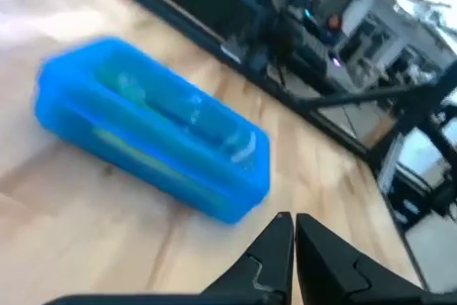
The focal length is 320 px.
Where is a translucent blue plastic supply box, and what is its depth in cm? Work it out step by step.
Location: (118, 106)
Edges: (43, 63), (269, 182)
Size in pixels = sqrt((269 - 43)**2 + (182 - 63)**2) = 255 px
Actual size ~ 18.7 cm
Distance = focal length * actual size / size in pixels = 320 * 18.7 / 255 = 23.5 cm
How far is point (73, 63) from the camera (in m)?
0.233
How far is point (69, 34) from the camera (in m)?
0.325
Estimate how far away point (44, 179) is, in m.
0.200
